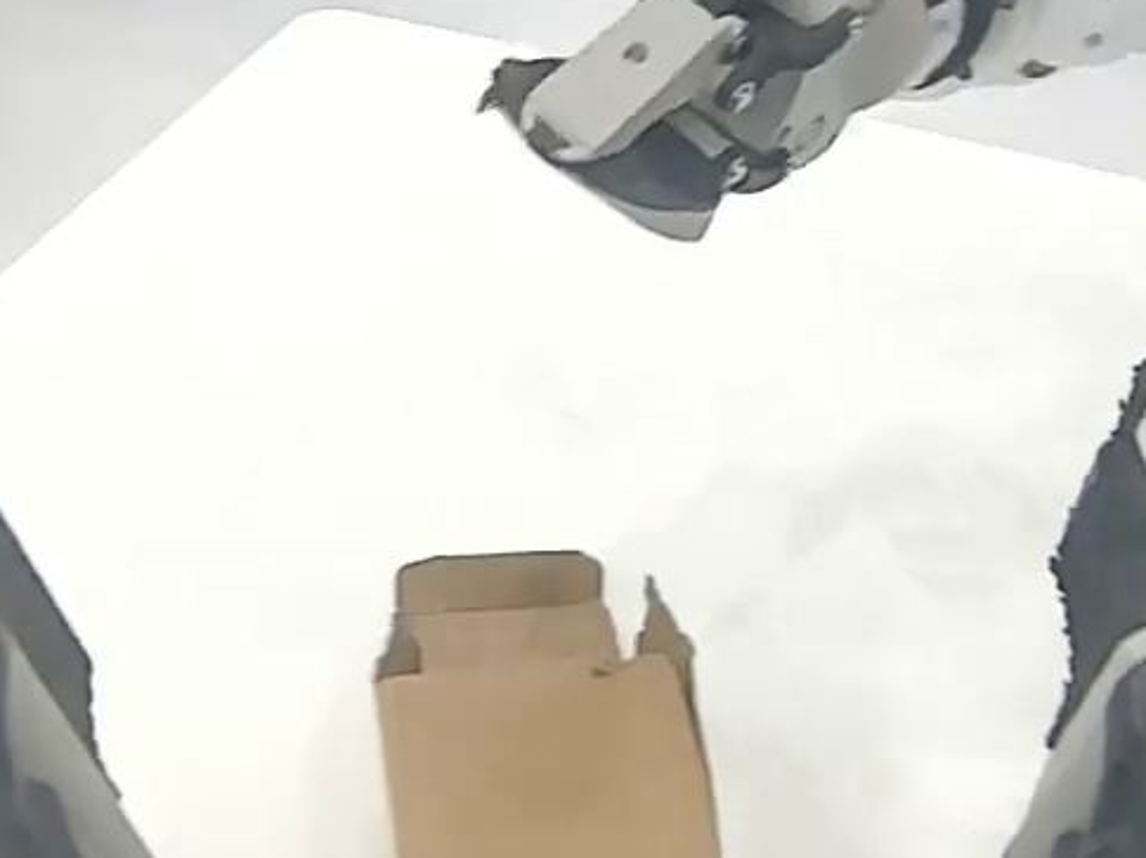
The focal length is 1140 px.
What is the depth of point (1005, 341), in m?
0.567
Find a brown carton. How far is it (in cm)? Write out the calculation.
Pixel: (547, 769)
Opposite edges: (394, 824), (708, 782)
Size in pixels = sqrt((708 - 394)**2 + (824 - 782)**2) = 317 px
Real size ~ 7.9 cm
Distance from the camera = focal length * real size / size in pixels = 1140 * 7.9 / 317 = 28.4 cm
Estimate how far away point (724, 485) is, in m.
0.478
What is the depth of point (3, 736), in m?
0.073
